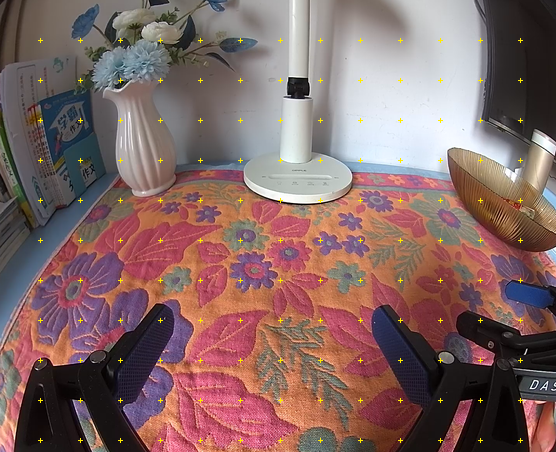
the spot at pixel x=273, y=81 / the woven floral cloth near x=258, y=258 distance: 31.2 centimeters
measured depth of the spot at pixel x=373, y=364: 12.8 centimeters
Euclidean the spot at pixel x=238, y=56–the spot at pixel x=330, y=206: 29.4 centimeters
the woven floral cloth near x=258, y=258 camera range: 21.0 centimeters
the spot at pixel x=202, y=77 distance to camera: 34.2 centimeters
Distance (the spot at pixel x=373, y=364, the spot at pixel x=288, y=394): 5.9 centimeters
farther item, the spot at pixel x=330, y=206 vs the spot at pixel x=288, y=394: the spot at pixel x=330, y=206
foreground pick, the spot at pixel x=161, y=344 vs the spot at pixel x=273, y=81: the spot at pixel x=161, y=344
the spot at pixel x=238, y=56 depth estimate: 32.5 centimeters
